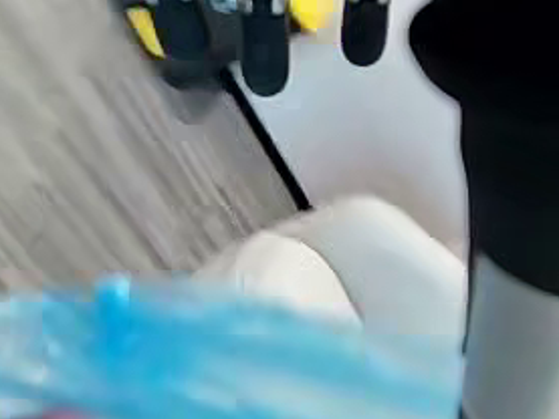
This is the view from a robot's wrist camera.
The nearer to the camera, of the point at [39, 222] and the point at [493, 337], is the point at [493, 337].
Depth-wise, the point at [23, 13] exceeds the point at [33, 254] by 15.1 centimeters.
Of the point at [1, 123] and the point at [485, 146], nearest the camera position is the point at [485, 146].
